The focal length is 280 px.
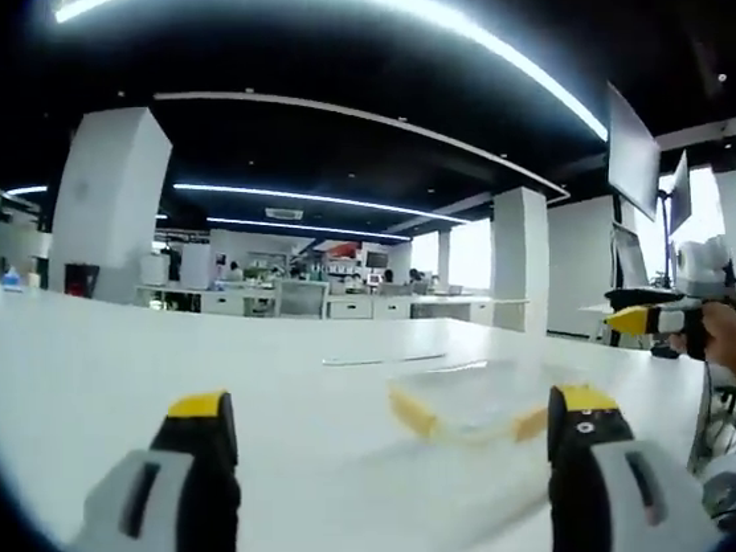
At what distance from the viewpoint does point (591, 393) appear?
3.00 inches

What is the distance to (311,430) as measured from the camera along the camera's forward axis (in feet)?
0.93

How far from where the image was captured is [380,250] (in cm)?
602.5

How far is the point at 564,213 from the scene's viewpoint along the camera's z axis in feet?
14.09

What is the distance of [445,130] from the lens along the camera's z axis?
3048 mm

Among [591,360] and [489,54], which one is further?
[489,54]

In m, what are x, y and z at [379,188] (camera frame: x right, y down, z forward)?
(0.192, -1.567, 4.855)

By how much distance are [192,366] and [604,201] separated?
18.518ft

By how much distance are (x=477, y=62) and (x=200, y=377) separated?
2.86 m

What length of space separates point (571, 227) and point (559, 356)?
4995 mm

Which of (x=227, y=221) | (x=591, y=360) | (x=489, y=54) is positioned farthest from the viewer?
(x=227, y=221)

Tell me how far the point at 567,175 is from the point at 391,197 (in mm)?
3321

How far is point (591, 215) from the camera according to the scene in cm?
376.5

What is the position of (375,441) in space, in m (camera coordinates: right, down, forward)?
(0.005, 0.180, 0.266)

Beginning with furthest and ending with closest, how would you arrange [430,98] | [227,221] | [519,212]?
[227,221]
[519,212]
[430,98]

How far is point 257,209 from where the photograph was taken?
553.6cm

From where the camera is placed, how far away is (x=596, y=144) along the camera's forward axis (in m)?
2.58

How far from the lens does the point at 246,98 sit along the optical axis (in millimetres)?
2285

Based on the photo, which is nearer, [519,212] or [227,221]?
[519,212]

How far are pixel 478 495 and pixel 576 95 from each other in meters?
3.04

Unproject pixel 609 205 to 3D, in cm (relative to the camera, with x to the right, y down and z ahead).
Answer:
(420.7, -119.1, 341.0)

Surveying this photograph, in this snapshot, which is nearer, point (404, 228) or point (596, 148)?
point (596, 148)

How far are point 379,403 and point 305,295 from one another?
2.06 m
